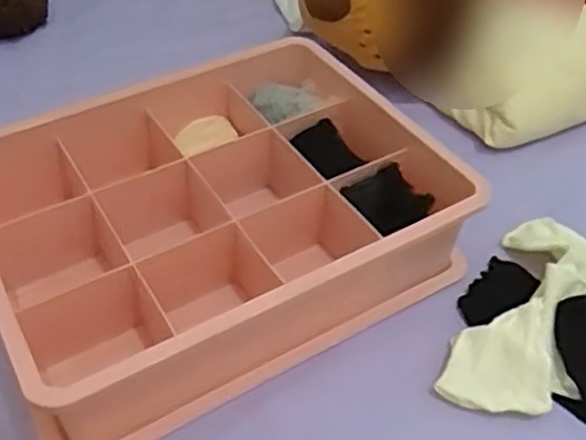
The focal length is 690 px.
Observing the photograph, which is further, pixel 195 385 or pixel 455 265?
pixel 455 265

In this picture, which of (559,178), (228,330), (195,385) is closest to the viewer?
(228,330)

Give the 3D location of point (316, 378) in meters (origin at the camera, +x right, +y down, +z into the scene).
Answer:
(0.014, 0.093, 0.423)

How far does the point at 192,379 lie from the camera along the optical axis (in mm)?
394

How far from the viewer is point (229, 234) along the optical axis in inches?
17.34

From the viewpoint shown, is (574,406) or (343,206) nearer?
(574,406)

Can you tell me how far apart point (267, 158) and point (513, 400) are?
0.766 feet

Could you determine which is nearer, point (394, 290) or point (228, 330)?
point (228, 330)

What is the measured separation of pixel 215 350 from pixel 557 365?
209 millimetres

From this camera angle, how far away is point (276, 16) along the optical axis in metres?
0.73

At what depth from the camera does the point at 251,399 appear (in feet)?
1.36

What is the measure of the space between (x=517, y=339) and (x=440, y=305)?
0.182ft

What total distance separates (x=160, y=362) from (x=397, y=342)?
161mm

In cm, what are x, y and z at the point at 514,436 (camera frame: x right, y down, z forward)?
(12.5, 12.2, 41.0)

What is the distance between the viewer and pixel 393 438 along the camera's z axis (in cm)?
40.0

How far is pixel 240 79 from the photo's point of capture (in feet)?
1.80

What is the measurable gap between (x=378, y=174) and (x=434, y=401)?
14.8 centimetres

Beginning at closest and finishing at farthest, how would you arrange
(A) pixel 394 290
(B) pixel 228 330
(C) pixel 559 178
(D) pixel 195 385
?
(B) pixel 228 330 < (D) pixel 195 385 < (A) pixel 394 290 < (C) pixel 559 178

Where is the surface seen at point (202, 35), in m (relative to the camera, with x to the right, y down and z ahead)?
(-0.095, -0.194, 0.714)

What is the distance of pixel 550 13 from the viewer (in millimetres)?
551

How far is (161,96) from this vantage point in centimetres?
51.9

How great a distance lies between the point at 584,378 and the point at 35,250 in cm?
35.4

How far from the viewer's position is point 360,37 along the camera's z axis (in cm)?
58.5
